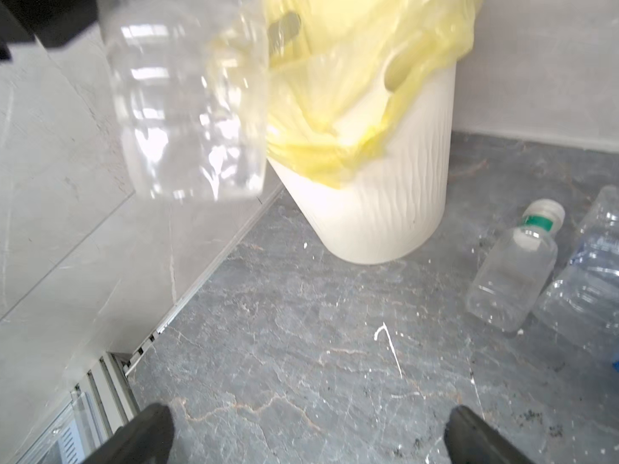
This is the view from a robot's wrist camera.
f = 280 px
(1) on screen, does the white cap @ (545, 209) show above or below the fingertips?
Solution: above
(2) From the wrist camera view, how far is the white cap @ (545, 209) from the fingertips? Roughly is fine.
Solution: 41 centimetres
